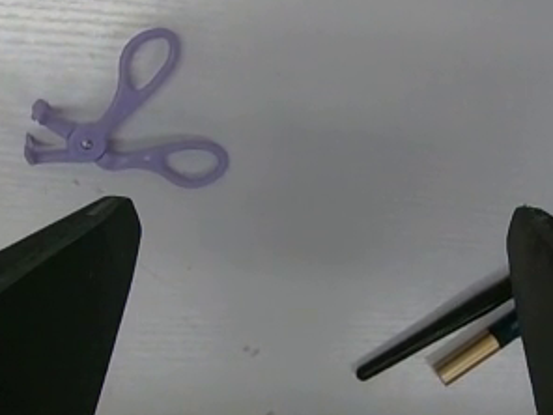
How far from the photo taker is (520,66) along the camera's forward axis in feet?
1.334

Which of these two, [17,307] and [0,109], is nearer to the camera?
[17,307]

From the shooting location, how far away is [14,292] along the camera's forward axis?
10.3 centimetres

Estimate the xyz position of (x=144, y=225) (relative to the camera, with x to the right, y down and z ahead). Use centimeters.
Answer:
(-6.8, 0.8, 39.5)

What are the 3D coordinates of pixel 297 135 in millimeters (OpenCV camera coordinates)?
(12, -39, 396)

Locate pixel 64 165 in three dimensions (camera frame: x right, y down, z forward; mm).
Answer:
(-106, -22, 382)

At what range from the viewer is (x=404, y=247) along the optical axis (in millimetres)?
420

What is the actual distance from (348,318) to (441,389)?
0.076 m

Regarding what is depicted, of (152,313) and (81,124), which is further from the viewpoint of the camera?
(152,313)

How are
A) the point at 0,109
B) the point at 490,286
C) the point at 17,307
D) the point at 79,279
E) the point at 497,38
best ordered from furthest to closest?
the point at 490,286 > the point at 497,38 > the point at 0,109 > the point at 79,279 > the point at 17,307

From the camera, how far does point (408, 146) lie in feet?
1.336

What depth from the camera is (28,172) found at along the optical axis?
1.248ft

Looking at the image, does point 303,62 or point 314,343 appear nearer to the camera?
point 303,62

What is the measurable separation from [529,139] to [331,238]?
130 millimetres

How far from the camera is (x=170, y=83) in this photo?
38.1cm

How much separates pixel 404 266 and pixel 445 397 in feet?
0.288

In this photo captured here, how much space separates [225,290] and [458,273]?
136 millimetres

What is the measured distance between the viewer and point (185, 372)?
0.417 m

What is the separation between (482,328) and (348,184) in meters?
0.123

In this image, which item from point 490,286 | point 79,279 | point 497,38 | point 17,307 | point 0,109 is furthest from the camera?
point 490,286

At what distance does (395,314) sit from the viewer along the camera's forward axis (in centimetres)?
42.8

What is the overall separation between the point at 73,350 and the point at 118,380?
300 mm

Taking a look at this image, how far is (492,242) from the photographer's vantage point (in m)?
0.428
